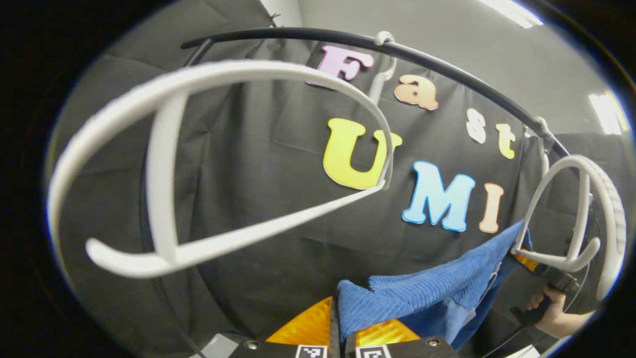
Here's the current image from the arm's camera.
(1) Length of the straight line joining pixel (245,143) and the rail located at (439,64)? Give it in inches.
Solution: 29.8 inches
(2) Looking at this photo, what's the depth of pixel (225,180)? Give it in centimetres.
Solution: 74.9 centimetres
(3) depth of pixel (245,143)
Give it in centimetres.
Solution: 77.2 centimetres
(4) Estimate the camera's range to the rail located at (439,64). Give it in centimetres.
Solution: 14.0 centimetres
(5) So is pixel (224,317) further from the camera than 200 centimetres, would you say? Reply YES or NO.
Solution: NO
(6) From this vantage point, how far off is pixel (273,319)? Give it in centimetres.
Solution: 73.0 centimetres
